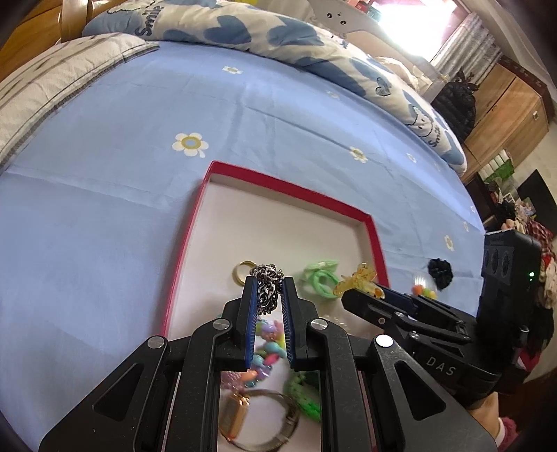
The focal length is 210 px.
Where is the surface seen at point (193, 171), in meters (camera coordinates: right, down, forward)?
(-0.084, -0.064, 0.223)

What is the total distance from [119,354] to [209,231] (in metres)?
0.136

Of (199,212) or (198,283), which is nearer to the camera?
(198,283)

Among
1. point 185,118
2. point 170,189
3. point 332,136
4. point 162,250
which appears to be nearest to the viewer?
point 162,250

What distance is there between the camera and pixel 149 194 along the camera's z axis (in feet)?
0.619

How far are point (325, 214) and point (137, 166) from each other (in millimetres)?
232

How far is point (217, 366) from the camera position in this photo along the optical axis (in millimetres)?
64

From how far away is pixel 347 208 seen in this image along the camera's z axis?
26.2 cm

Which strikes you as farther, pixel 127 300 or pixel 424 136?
pixel 424 136

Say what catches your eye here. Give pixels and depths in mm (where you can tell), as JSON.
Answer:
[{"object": "silver chain", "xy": [266, 287]}, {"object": "red-edged tray", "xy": [195, 223]}, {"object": "green hair tie", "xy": [322, 278]}, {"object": "bed", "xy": [104, 167], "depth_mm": 181}, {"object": "gold ring", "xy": [243, 269]}]

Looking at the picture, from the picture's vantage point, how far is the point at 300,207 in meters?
0.255

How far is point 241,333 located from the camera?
0.075 metres

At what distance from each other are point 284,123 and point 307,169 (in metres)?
0.110

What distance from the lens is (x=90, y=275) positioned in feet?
0.420

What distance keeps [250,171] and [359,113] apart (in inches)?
21.61

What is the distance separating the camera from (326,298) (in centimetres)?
20.3

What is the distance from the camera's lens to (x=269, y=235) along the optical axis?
0.220m

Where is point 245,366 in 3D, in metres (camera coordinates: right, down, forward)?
(-0.008, 0.050, 0.066)
